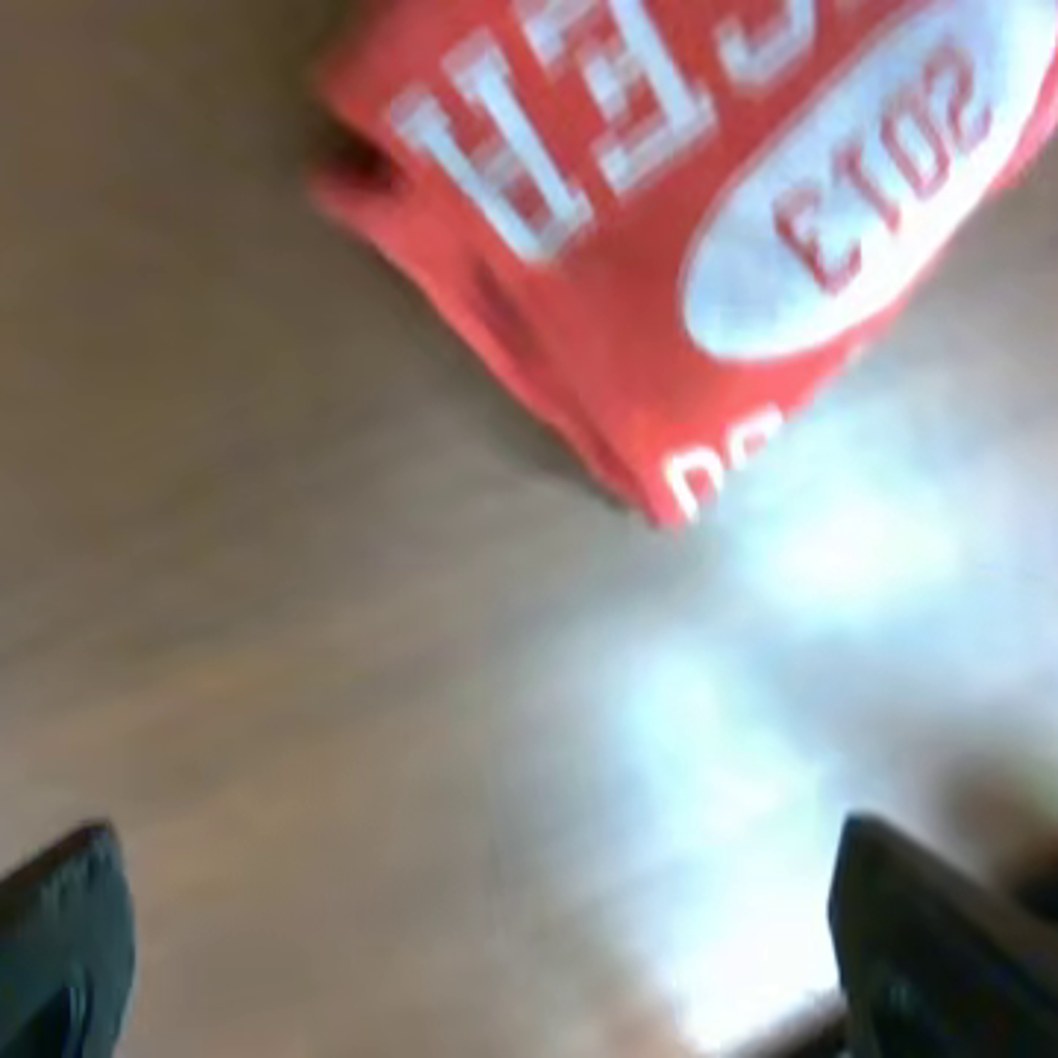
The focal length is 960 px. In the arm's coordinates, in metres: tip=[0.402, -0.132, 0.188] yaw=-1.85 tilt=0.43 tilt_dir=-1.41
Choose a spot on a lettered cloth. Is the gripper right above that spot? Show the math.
Lettered cloth: at (671, 180)
Where the gripper would land: (218, 466)
Offset right in the picture: about 0.122 m
Offset up in the picture: about 0.081 m
Picture right, in the arm's axes = (cos(yaw), sin(yaw)) = (cos(-1.85), sin(-1.85)) = (-0.276, -0.961)
Picture up, in the arm's axes = (-sin(yaw), cos(yaw)) = (0.961, -0.276)
Move = offset right * picture right + offset up * picture up = 0.122 * (-0.276, -0.961) + 0.081 * (0.961, -0.276) = (0.044, -0.140) m
New position = tip + move = (0.402, -0.132) + (0.044, -0.140) = (0.446, -0.272) m
Distance to move = sqrt(0.044^2 + (-0.140)^2) = 0.147 m
Lined up (within 0.02 m)? 0.147 >= 0.02, so no
